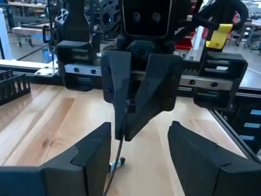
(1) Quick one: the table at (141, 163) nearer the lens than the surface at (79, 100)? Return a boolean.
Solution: True
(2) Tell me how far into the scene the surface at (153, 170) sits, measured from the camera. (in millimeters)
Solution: Close to 245 millimeters.
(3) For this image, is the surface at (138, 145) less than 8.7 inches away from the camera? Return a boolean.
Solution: False
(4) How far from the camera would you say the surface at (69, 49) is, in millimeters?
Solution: I'd estimate 184 millimeters.
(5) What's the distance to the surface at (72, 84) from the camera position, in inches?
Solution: Around 8.3 inches.
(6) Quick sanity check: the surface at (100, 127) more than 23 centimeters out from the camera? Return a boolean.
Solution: False
